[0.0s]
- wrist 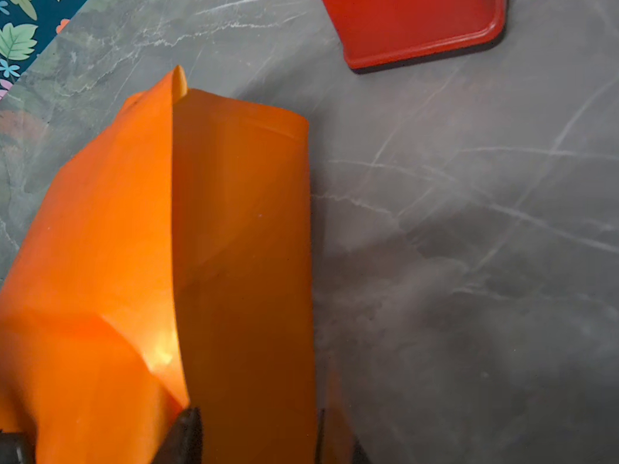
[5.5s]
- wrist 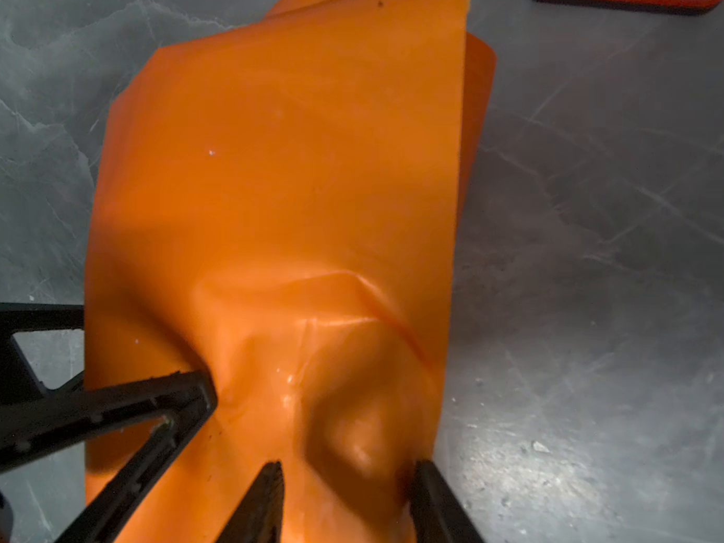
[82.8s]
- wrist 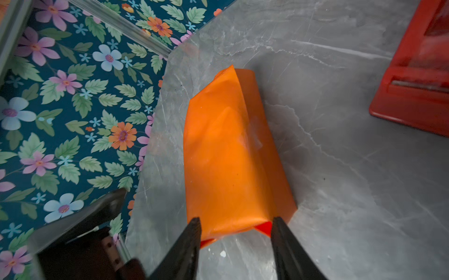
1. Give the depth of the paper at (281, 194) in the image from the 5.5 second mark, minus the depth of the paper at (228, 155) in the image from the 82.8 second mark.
-91 millimetres
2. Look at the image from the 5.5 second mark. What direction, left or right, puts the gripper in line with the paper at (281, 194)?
left
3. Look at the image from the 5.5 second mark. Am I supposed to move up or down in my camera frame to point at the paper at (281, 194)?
up
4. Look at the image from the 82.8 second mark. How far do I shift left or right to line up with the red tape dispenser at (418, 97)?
right by 127 millimetres
